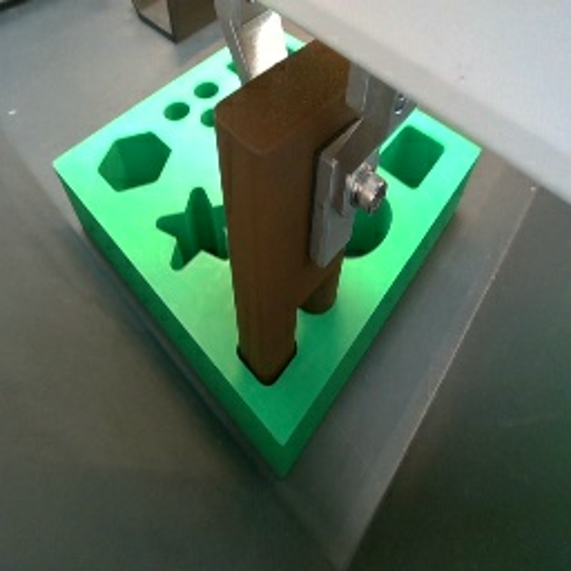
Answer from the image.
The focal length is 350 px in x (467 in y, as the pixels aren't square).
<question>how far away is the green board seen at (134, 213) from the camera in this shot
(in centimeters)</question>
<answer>23.1 centimeters</answer>
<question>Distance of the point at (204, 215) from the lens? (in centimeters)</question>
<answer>25.5 centimeters</answer>
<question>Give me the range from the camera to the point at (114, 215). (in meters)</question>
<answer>0.230 meters</answer>
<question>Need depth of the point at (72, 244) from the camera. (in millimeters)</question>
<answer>261 millimeters</answer>
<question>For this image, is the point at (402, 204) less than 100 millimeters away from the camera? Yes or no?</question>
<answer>no</answer>
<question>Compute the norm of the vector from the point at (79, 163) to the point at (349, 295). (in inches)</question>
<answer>8.1 inches</answer>
